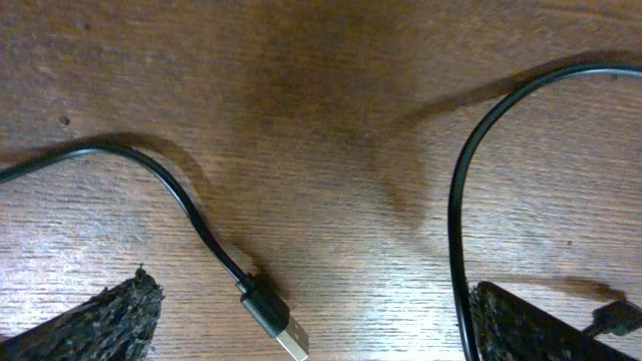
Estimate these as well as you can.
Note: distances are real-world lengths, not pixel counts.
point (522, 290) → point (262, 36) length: 13 cm.
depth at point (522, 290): 13 cm.
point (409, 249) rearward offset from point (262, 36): 3 cm.
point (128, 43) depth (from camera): 9 cm.
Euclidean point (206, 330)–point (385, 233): 8 cm.
